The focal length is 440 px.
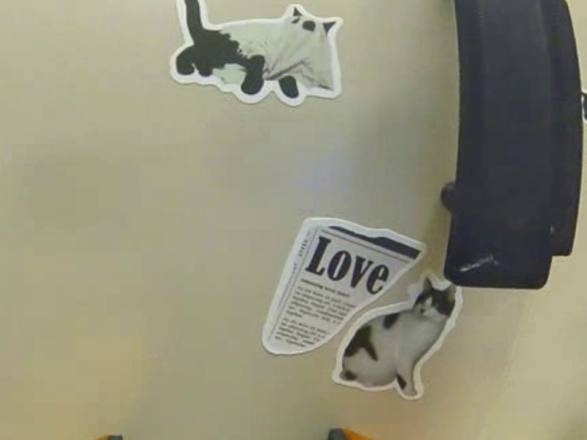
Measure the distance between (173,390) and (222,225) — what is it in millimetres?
68

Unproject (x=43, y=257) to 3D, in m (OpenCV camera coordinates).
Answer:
(-0.080, 0.013, 0.122)

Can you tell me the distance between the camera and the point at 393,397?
0.484 feet

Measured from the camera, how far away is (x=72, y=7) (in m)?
0.112

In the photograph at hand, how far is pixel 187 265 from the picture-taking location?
0.129 m

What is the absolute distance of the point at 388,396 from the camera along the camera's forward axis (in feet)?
0.482

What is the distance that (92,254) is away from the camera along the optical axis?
12.4cm

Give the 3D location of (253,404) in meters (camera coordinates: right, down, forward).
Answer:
(-0.012, 0.074, 0.139)

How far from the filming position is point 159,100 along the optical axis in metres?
0.121

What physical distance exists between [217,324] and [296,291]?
0.093ft

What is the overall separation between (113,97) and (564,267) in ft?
0.597

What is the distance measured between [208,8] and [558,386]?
8.96 inches

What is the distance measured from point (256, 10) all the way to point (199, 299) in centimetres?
10.6

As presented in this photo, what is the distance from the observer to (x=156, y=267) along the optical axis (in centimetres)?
12.8

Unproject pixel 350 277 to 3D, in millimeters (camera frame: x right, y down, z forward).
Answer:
(19, 21, 137)

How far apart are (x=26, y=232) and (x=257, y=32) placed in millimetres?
103

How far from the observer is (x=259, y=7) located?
0.396ft

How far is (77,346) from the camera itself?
12.7cm

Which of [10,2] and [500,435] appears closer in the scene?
[10,2]
